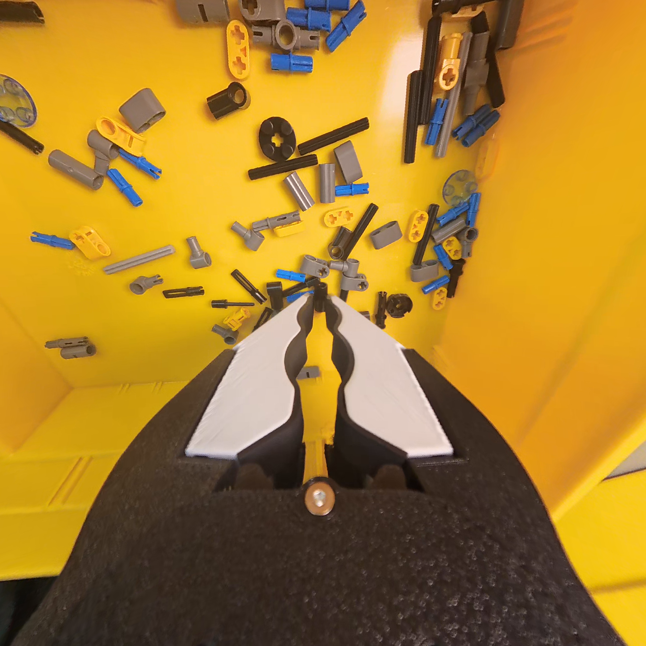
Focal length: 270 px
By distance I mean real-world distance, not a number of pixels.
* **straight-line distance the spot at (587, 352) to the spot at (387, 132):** 11.4 centimetres
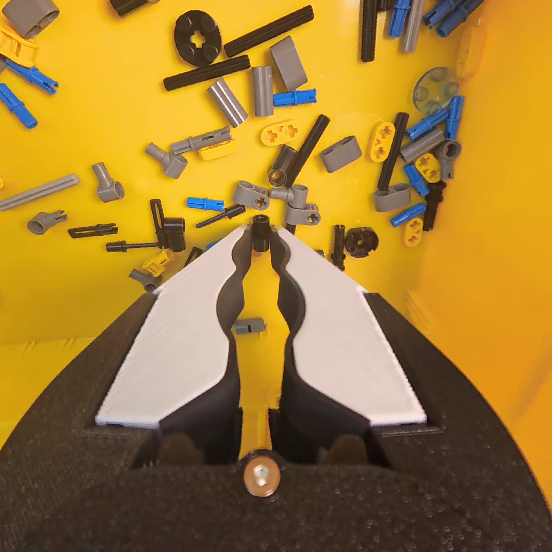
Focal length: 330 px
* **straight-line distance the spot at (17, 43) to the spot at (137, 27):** 3.9 centimetres
